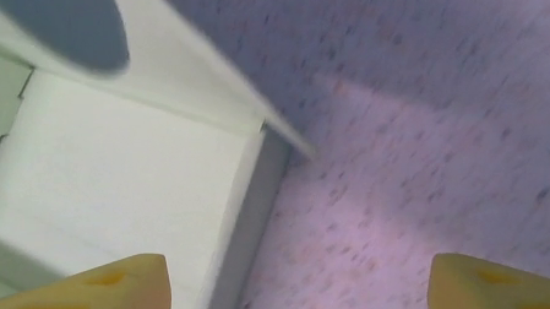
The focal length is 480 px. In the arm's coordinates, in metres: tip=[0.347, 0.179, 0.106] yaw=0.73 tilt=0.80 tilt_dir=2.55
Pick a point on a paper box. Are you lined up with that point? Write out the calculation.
Paper box: pixel (88, 136)
Going straight down, the gripper lands at: (359, 265)
Error right in the picture: about -0.126 m
Error up in the picture: about 0.058 m
Picture right, in the arm's axes = (cos(yaw), sin(yaw)) = (cos(0.73), sin(0.73)) = (0.745, 0.667)
Picture up, in the arm's axes = (-sin(yaw), cos(yaw)) = (-0.667, 0.745)
Move = error right * picture right + error up * picture up = -0.126 * (0.745, 0.667) + 0.058 * (-0.667, 0.745) = (-0.133, -0.041) m
Target = tip + move = (0.347, 0.179) + (-0.133, -0.041) = (0.214, 0.138) m
Length of the move = sqrt((-0.133)^2 + (-0.041)^2) = 0.139 m
Lined up (within 0.02 m)? 0.139 >= 0.02, so no
